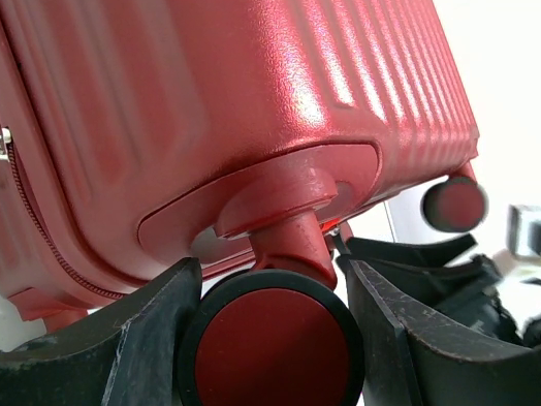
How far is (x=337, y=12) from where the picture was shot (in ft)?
0.584

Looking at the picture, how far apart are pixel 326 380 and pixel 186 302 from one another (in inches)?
1.88

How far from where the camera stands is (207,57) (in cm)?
12.7

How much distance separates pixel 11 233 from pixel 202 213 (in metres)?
0.111

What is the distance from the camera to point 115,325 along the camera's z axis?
0.086 meters

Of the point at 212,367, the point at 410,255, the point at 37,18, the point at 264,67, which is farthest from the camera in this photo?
the point at 410,255

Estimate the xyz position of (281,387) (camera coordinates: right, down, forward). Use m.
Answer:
(0.003, 0.050, 0.107)

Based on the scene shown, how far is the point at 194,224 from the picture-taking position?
144mm

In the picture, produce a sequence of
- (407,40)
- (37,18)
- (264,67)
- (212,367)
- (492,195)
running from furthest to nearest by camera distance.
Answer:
(492,195), (407,40), (37,18), (264,67), (212,367)

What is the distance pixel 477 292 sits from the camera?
0.316 m

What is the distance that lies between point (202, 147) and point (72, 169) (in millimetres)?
66

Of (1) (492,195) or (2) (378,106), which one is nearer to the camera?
(2) (378,106)

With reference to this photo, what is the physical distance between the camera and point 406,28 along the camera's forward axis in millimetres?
274

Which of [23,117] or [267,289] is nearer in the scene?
[267,289]

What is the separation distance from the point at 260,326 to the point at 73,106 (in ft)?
0.355

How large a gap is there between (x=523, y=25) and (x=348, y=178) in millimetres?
767

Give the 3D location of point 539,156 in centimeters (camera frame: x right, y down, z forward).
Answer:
(47.7, -8.3, 69.2)

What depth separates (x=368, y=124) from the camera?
0.163 meters

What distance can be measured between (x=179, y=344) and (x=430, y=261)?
31.0 centimetres

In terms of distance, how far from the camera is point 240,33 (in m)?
0.129

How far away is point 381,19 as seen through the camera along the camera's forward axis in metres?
0.232

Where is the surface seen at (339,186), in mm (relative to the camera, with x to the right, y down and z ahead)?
(29, -7, 167)

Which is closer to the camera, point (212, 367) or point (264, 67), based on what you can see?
point (212, 367)
